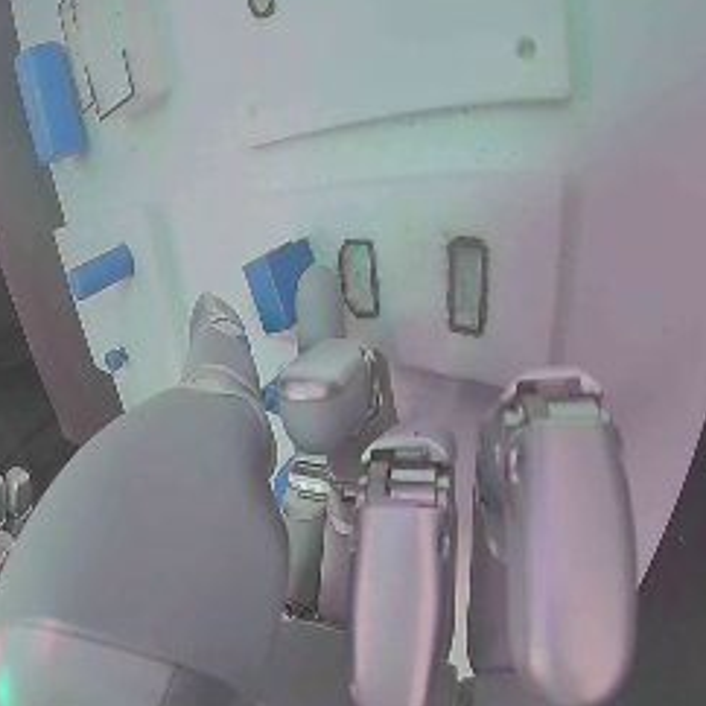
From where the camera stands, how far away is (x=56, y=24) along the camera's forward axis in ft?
0.577

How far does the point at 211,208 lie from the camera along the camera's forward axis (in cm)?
16.8

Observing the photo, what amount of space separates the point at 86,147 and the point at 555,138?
25.5 centimetres

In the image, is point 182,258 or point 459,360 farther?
point 182,258

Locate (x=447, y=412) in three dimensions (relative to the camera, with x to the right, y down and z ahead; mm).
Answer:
(35, 17, 146)

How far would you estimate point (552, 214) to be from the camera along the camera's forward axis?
3.95 inches

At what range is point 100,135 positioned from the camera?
194 mm

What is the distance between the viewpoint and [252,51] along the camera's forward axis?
4.88 inches

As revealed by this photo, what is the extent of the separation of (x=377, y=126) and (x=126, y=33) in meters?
0.115

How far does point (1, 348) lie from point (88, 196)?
0.985m

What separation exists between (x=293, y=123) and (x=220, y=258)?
7.1cm

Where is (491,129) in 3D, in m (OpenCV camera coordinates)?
(0.040, -0.049, 0.104)

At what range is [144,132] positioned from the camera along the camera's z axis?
174 mm

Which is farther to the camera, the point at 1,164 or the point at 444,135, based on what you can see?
the point at 1,164

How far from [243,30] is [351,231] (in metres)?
0.071

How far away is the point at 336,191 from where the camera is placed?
0.429 ft

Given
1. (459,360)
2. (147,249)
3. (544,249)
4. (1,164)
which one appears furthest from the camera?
(1,164)

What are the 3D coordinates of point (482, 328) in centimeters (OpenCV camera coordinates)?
(4.0, -0.6, 12.0)

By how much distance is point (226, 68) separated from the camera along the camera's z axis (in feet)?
0.438

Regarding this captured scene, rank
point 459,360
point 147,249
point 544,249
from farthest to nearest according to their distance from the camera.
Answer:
point 147,249 → point 459,360 → point 544,249

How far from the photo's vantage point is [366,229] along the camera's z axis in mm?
130

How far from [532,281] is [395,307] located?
4.5cm
